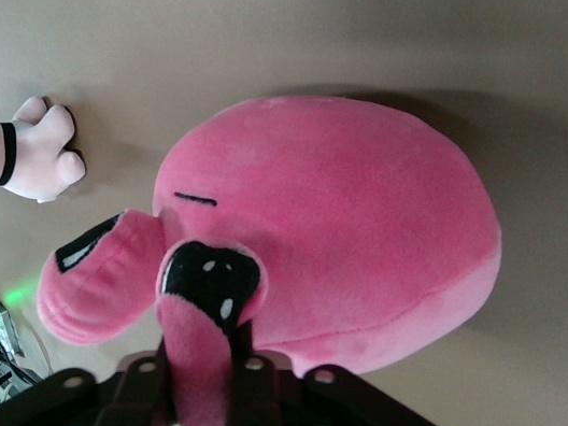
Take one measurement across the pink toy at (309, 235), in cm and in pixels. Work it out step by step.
Actual size: about 18.1 cm
Opposite edges: (99, 341), (465, 158)
Size in pixels = sqrt((465 - 99)^2 + (341 - 158)^2) = 409 px
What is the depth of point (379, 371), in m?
0.341
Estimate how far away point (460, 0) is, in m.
0.210
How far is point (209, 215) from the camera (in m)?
0.171
